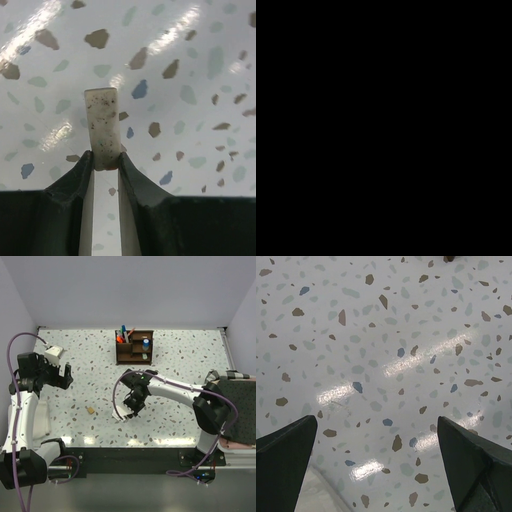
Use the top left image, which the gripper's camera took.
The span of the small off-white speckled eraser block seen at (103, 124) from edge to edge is 1.9 cm.
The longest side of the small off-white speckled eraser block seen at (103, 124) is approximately 5.2 cm.
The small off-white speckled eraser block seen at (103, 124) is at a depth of 13.0 cm.
